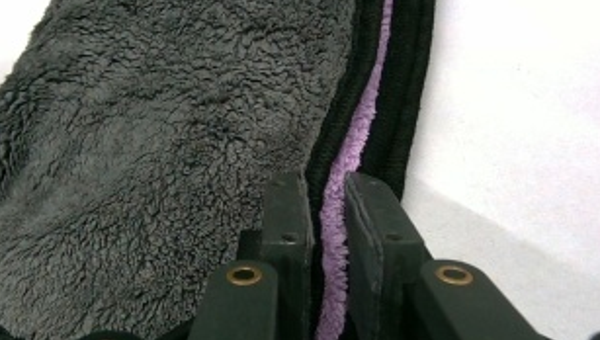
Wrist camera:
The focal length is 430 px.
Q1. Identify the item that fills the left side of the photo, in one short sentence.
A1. It is a fluffy dark grey cloth that looks like a towel.

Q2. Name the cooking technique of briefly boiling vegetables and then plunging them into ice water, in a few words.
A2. Blanching and shocking

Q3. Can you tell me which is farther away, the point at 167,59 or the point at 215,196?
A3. The point at 167,59

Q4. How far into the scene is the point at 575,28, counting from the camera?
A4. About 0.140 metres

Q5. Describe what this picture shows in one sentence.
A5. Two dark gripper fingers are positioned around a strip of purple fabric at the black edge of a fluffy grey cloth, which lies on a white surface.

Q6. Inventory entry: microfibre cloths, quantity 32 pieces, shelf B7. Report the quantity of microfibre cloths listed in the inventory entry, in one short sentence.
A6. The entry lists 32 pieces.

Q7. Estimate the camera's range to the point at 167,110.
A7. About 0.132 metres

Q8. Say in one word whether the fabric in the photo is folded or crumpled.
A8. Folded

